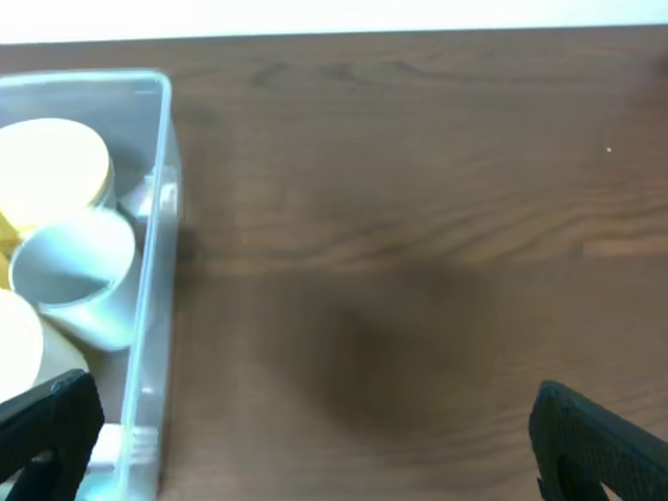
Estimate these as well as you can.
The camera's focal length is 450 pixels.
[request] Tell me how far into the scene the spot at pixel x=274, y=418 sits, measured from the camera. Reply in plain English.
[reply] The range from the camera to the spot at pixel x=274, y=418 is 304 mm.
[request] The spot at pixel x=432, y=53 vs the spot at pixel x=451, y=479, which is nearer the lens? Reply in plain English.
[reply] Depth-wise, of the spot at pixel x=432, y=53 and the spot at pixel x=451, y=479, the nearer is the spot at pixel x=451, y=479.
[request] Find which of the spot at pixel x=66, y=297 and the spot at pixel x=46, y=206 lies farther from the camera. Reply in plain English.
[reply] Comparing the spot at pixel x=46, y=206 and the spot at pixel x=66, y=297, the more distant object is the spot at pixel x=46, y=206.
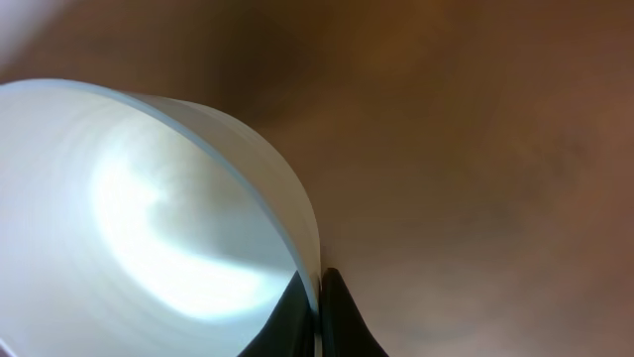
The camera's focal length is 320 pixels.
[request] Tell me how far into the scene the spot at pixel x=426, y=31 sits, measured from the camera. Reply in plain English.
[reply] The range from the camera to the spot at pixel x=426, y=31 is 301 mm.
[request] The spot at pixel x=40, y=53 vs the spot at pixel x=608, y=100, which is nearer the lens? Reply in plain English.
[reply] Depth-wise, of the spot at pixel x=40, y=53 and the spot at pixel x=608, y=100, the nearer is the spot at pixel x=608, y=100.
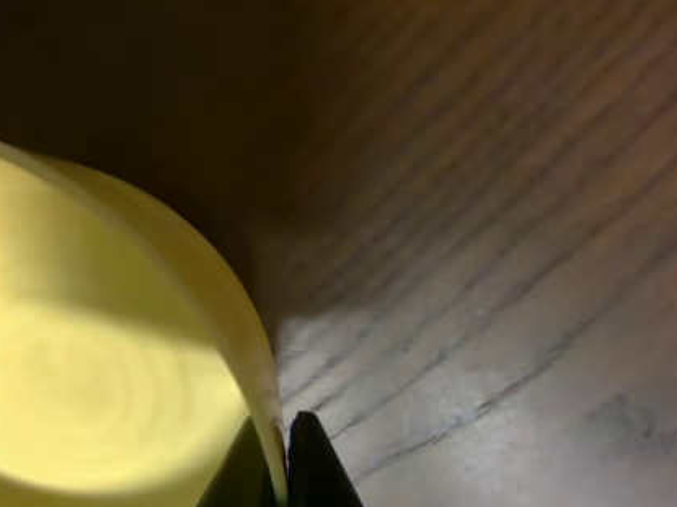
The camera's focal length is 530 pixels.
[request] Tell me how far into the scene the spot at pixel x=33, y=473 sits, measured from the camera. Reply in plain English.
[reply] The range from the camera to the spot at pixel x=33, y=473 is 126 mm.
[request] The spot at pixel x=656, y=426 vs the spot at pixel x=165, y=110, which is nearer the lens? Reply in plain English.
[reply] Depth-wise, of the spot at pixel x=656, y=426 and the spot at pixel x=165, y=110, the nearer is the spot at pixel x=165, y=110.
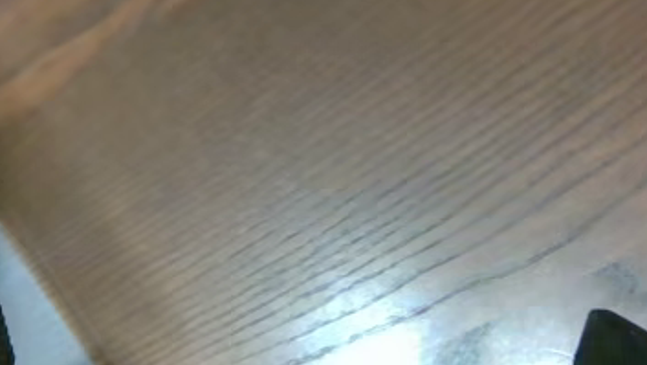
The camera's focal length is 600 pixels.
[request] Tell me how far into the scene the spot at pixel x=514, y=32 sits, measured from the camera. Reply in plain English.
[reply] The range from the camera to the spot at pixel x=514, y=32 is 224 mm.
